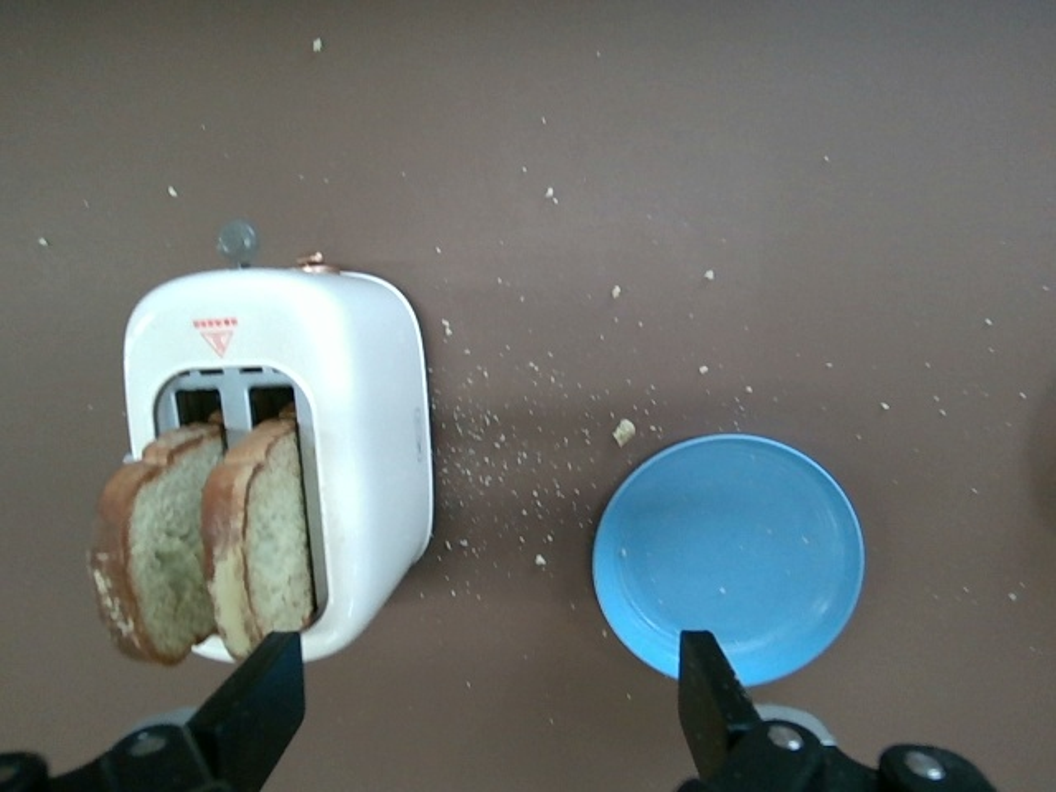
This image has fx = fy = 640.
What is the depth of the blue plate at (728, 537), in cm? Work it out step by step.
Real size ≈ 19.6 cm
Edge pixels: (596, 541), (862, 575)
Size in pixels = √((862 − 596)² + (575 − 541)²) = 268 px
Distance from the camera = focal length × real size ÷ size in pixels = 640 × 19.6 ÷ 268 = 46.8 cm
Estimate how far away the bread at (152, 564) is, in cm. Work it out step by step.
Real size ≈ 10.4 cm
Edge pixels: (148, 659), (158, 437)
Size in pixels = √((158 − 148)² + (659 − 437)²) = 222 px
Distance from the camera = focal length × real size ÷ size in pixels = 640 × 10.4 ÷ 222 = 30.0 cm
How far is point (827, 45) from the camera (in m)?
0.436
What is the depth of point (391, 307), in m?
0.427
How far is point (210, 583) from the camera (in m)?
0.272
